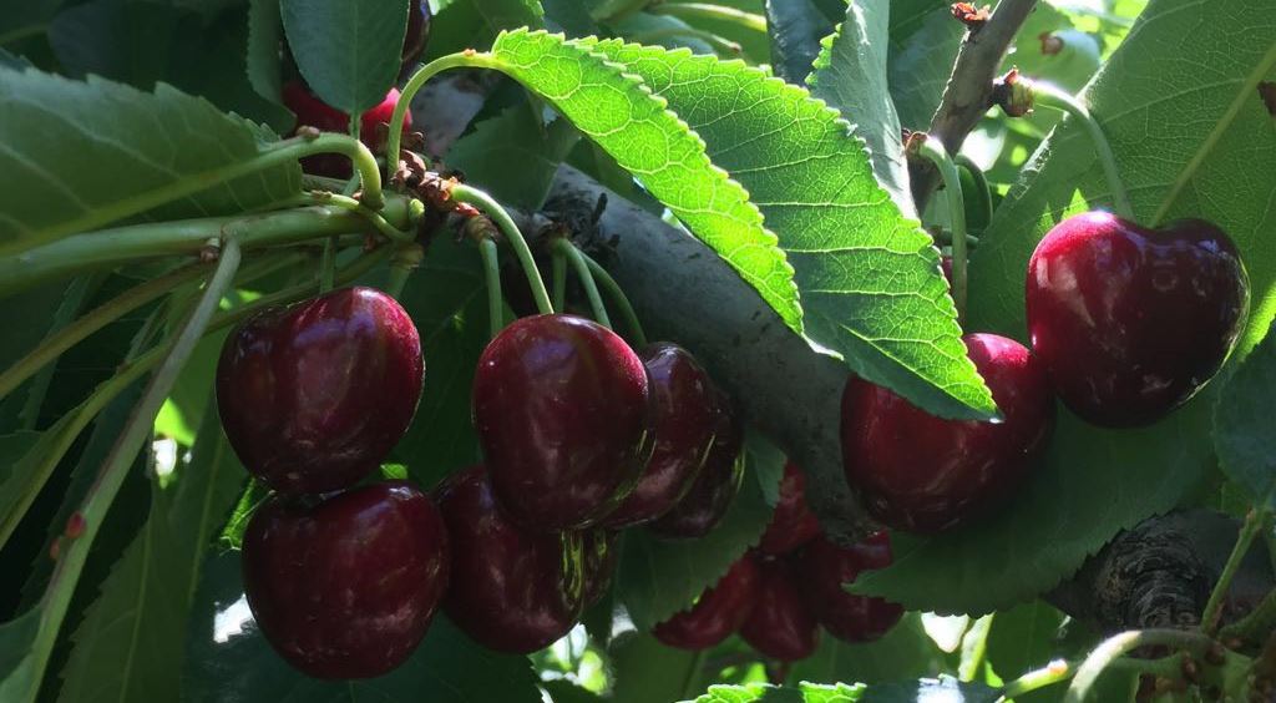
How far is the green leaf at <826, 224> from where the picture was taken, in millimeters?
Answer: ~241 millimeters
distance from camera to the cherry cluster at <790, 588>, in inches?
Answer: ~15.2 inches
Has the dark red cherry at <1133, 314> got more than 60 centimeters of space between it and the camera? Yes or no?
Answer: no
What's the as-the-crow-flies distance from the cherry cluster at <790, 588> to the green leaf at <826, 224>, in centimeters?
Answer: ~15.7 centimeters
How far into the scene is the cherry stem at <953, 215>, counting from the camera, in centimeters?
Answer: ~27.5 centimeters
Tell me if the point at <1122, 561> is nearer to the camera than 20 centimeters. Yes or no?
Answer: no
